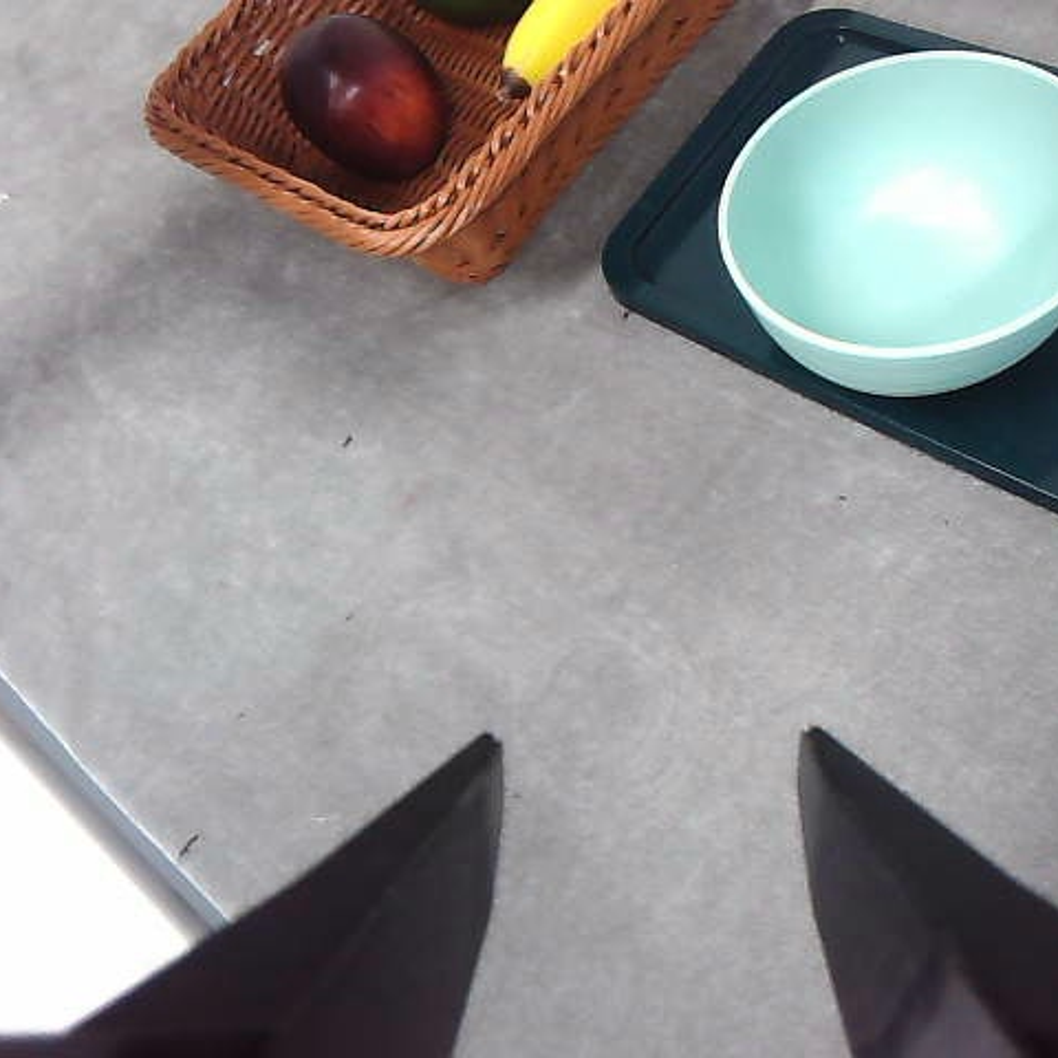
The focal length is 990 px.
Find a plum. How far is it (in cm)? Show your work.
Pixel: (364, 93)
Opposite edges: (316, 146), (416, 46)
Size in the image = sqrt((416 - 316)^2 + (146 - 46)^2) = 141 px
Actual size: about 5.8 cm
Depth = focal length * actual size / size in the image = 990 * 5.8 / 141 = 40.7 cm
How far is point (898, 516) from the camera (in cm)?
32.4
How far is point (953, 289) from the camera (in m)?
0.350
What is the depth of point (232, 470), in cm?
40.7
